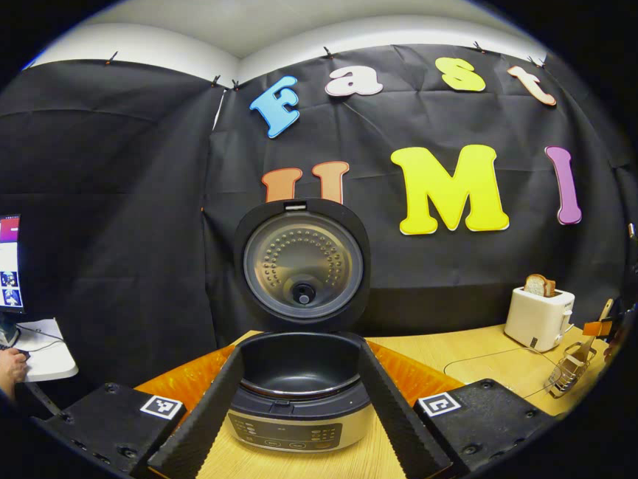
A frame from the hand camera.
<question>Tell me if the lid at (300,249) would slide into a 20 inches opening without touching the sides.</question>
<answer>Yep.</answer>
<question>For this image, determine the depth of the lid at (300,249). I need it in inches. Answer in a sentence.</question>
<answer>Relative to the camera, the lid at (300,249) sits at a depth of 14.0 inches.</answer>
